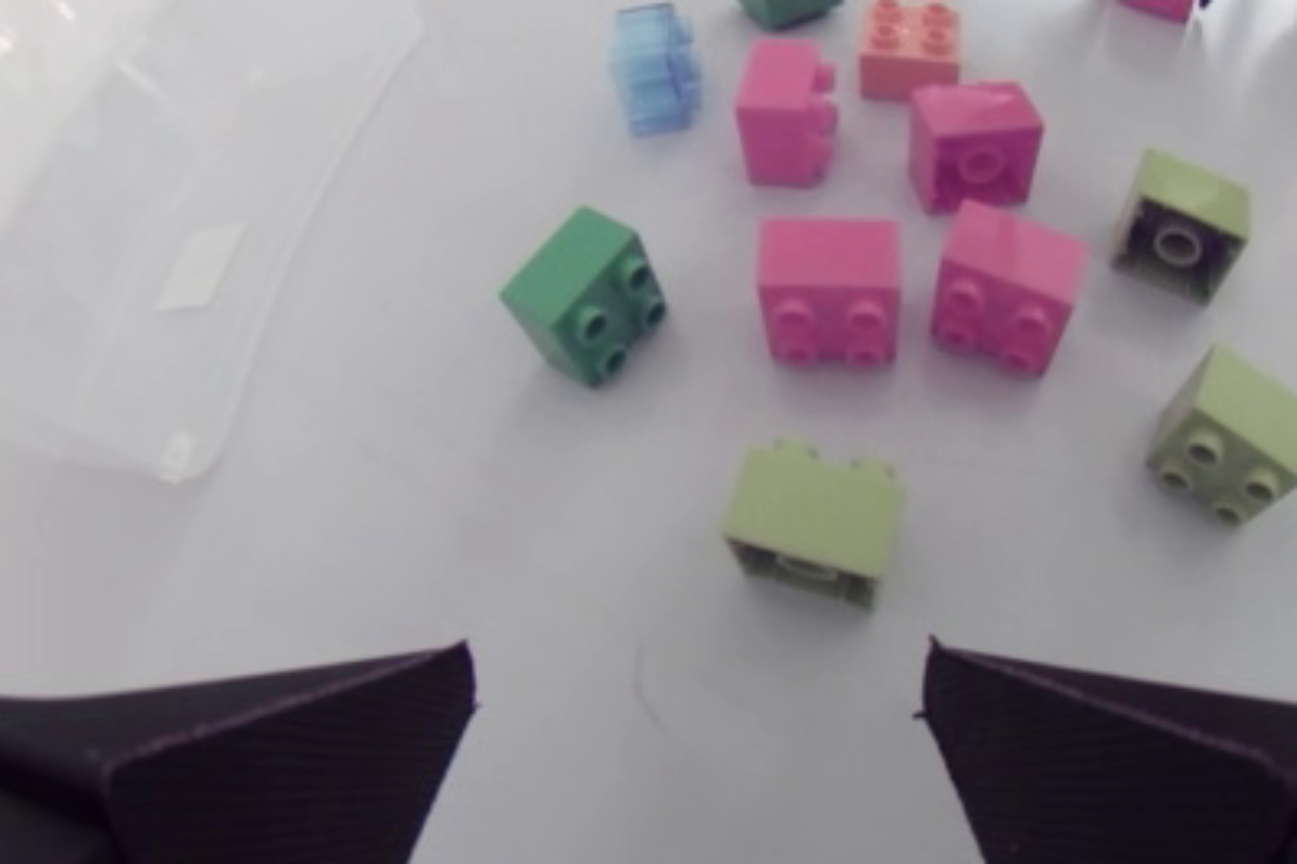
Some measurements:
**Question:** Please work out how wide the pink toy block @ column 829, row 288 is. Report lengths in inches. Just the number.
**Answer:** 1.2

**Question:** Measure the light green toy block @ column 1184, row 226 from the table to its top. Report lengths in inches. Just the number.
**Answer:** 1.2

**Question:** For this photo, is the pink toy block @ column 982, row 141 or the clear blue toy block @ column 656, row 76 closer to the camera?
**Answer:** pink toy block

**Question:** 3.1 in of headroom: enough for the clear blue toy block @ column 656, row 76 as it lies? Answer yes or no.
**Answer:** Yes.

